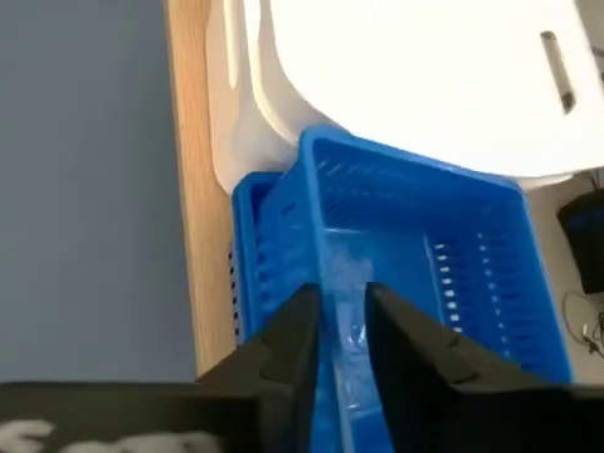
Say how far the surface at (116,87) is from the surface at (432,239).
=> 12.0 inches
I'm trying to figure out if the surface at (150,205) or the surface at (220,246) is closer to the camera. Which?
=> the surface at (220,246)
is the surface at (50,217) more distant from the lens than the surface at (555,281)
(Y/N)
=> N
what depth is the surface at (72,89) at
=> 13.5 inches
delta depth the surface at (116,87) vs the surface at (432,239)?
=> 5.4 inches
